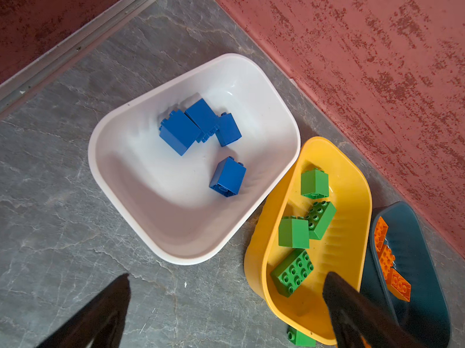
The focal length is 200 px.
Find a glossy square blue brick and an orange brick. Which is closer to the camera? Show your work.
Glossy square blue brick: pixel (180, 132), depth ≈ 24.1 cm
Orange brick: pixel (398, 286), depth ≈ 38.7 cm
Compare the depths: 24.1 < 38.7
Closer to the camera: glossy square blue brick
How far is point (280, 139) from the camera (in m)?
0.305
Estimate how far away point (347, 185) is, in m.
0.353
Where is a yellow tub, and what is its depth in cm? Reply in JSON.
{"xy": [336, 254], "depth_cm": 32.3}
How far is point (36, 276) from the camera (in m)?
0.187
